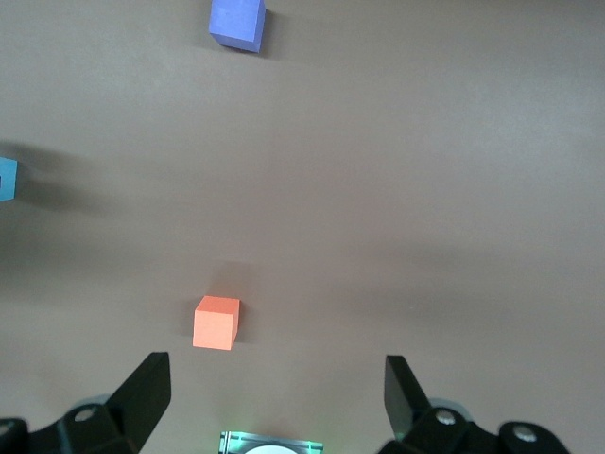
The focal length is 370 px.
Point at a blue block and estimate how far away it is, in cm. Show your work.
Pixel: (7, 165)
Opposite edges: (8, 159), (8, 200)
Span in the image = 200 - 159 = 41 px
Physical span: about 6.3 cm
Distance from the camera = focal length * physical span / span in the image = 370 * 6.3 / 41 = 56.9 cm
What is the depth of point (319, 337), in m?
0.638
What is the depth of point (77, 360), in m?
0.646
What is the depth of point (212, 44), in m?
0.527
